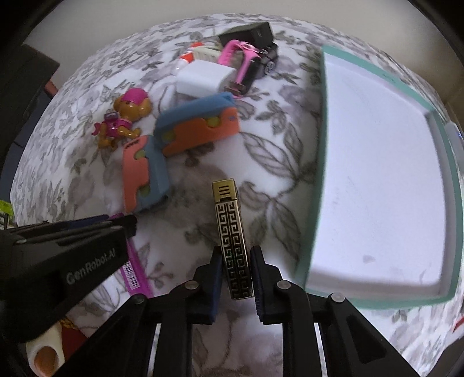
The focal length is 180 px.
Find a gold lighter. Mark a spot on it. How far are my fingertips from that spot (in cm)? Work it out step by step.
Where the fingertips would meet: pixel (236, 253), depth: about 12.9 cm
Gold lighter: pixel (234, 254), depth: about 10.6 cm
Ahead = object depth - fingertip depth = 10.6 - 12.9 = -2.3 cm
Right of the fingertips: about -0.2 cm
Down from the fingertips: about -0.6 cm
Straight-line distance = sqrt(ahead^2 + right^2 + down^2) = sqrt((-2.3)^2 + (-0.2)^2 + (-0.6)^2) = 2.4 cm
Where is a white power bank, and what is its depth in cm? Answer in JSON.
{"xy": [202, 79], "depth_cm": 12.2}
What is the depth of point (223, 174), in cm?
14.3
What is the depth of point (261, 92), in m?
0.163
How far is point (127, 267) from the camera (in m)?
0.125
